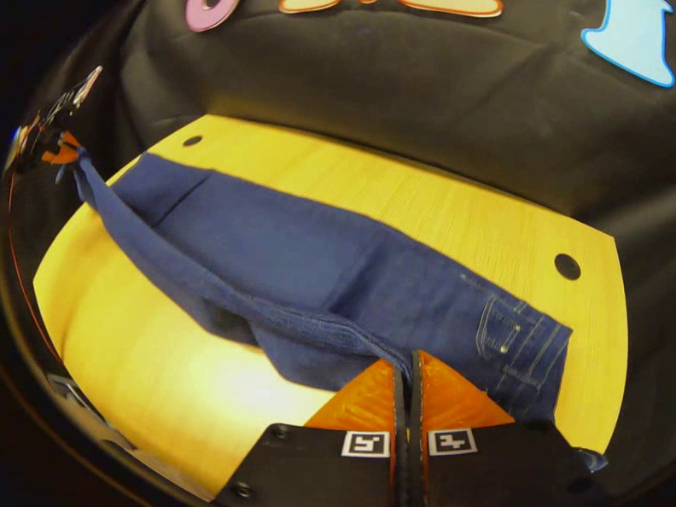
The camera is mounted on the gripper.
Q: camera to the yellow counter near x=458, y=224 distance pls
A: 0.389m
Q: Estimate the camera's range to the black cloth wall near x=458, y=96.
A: 0.304m
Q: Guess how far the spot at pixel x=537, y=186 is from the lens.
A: 0.360m
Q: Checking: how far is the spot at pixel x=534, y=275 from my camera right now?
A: 0.316m
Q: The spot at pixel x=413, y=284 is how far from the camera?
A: 0.314m
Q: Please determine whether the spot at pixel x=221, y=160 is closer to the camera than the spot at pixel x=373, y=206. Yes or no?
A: No
